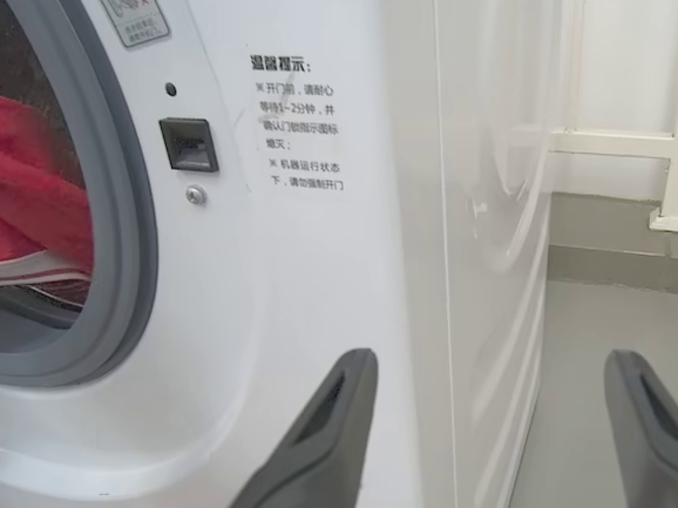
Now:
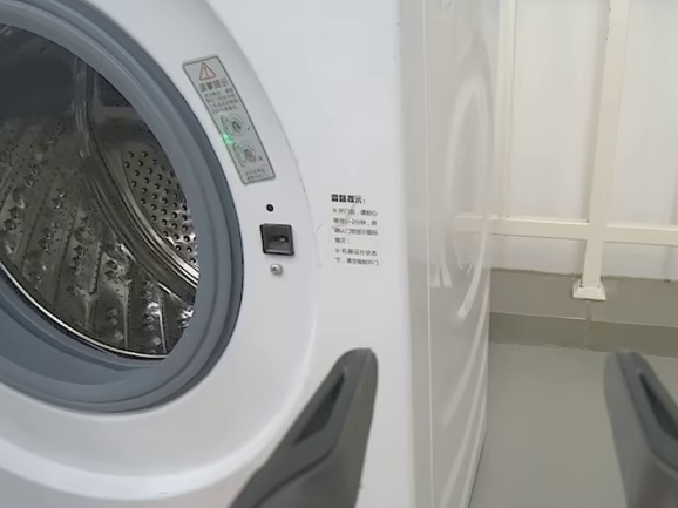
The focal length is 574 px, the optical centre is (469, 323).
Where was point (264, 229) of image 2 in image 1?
[167, 127]
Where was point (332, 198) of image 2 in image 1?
[253, 64]
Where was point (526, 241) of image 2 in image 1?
[593, 160]
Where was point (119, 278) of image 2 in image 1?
hidden
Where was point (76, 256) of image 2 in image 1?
hidden
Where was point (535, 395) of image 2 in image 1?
[598, 346]
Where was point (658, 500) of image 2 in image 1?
on the gripper
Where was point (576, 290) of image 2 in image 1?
[654, 220]
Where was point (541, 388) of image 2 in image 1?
[605, 338]
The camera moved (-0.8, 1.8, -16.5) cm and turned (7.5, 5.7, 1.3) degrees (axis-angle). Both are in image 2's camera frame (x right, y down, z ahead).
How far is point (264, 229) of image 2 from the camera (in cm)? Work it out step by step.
Same point in image 1: (167, 127)
Lens distortion: small
Corrected for the turn = (167, 127) rotated by (-7.5, -5.7, -1.3) degrees = (99, 206)
Disparity in x = 99 - 264 = -165 px
Pixels from centre = 99 - 469 = -370 px
Depth = (focal length * move right - pixels from centre * move ahead) / disparity = (574 * (-0.8) - (-370) * (-16.5)) / (-165) = (-459.2 - 6105) / (-165) = -6564.2 / (-165) = 39.8 cm
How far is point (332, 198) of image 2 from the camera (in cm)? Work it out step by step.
Same point in image 1: (253, 64)
Lens distortion: small
Corrected for the turn = (253, 64) rotated by (-7.5, -5.7, -1.3) degrees = (193, 146)
Disparity in x = 193 - 332 = -139 px
Pixels from centre = 193 - 469 = -276 px
Depth = (focal length * move right - pixels from centre * move ahead) / disparity = (574 * (-0.8) - (-276) * (-16.5)) / (-139) = (-459.2 - 4554) / (-139) = -5013.2 / (-139) = 36.1 cm
